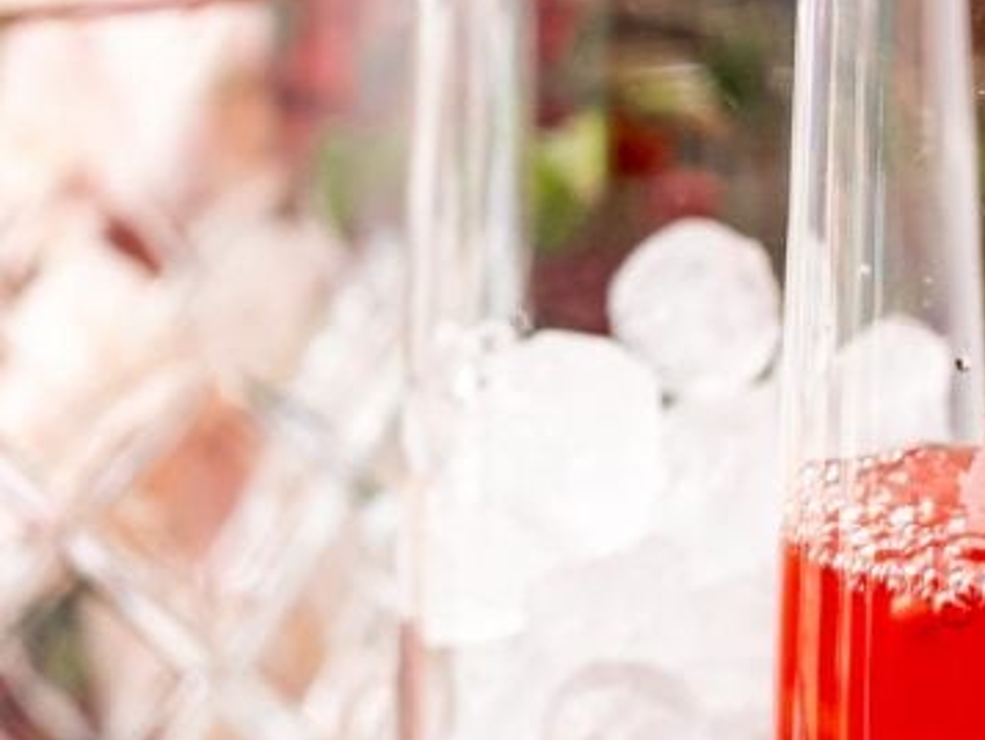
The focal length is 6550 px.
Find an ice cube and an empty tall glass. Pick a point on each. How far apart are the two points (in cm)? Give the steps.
Ice cube: at (564, 440), depth ≈ 55.0 cm
Empty tall glass: at (608, 421), depth ≈ 55.0 cm
Difference across the image ≈ 0.4 cm
Depth difference = 55.0 - 55.0 = 0.0 cm
Straight-line distance = √(difference across the image² + depth difference²) = √(0.4² + 0.0²) = 0.4 cm
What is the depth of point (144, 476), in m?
0.641
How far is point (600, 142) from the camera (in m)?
0.552
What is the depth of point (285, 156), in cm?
63.7
